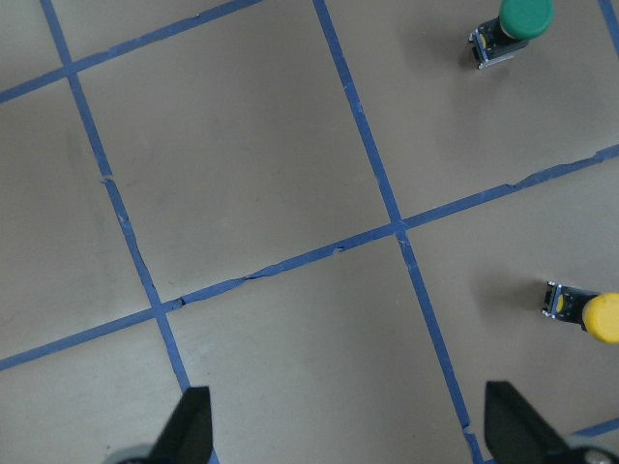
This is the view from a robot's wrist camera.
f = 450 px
With respect to the fingers, the cap seen at 525,18 is located on the right.
From the fingertips, the distance to the yellow button seen at 601,313 comes to 26.7 cm.
Only counting the approach direction, the cap seen at 525,18 is forward of the fingertip plane by 18.7 cm.
The up/down move of the end effector in its own frame that lines it up with the cap seen at 525,18 is 19.3 cm up.
